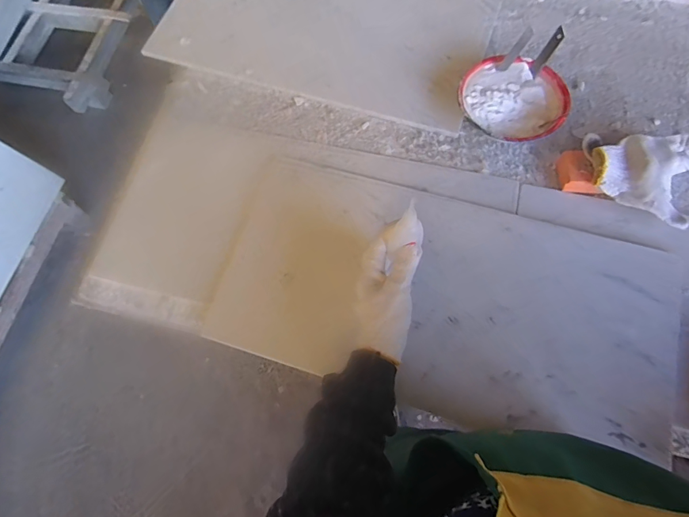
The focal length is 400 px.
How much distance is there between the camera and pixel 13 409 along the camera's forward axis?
4.281ft

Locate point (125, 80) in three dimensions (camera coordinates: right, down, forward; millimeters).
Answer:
(-930, -753, 1689)

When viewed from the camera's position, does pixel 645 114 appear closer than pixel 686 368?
No

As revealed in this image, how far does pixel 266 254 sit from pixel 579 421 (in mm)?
462

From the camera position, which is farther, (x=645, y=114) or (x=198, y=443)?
(x=198, y=443)

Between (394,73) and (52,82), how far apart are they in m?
1.600

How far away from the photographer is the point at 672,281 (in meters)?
0.556

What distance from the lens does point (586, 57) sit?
0.716 meters

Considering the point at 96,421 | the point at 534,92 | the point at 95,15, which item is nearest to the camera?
the point at 534,92

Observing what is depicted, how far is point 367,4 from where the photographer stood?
29.18 inches

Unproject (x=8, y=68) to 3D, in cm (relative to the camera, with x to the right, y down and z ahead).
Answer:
(-130.6, -73.7, 154.3)

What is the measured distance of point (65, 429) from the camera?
1273mm

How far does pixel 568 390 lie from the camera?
0.509 metres

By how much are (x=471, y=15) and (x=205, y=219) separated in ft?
1.965

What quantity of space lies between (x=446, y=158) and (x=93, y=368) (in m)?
1.315

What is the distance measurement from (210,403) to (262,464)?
255 mm

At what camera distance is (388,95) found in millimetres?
696

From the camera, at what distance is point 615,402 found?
507 mm

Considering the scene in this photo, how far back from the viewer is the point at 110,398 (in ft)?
4.269

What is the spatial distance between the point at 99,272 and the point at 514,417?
24.62 inches

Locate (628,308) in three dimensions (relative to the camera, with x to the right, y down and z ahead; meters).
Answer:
(0.379, 0.067, 0.540)

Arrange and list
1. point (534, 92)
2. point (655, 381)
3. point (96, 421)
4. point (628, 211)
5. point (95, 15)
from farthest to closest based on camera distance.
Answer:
point (95, 15) > point (96, 421) > point (534, 92) > point (628, 211) > point (655, 381)
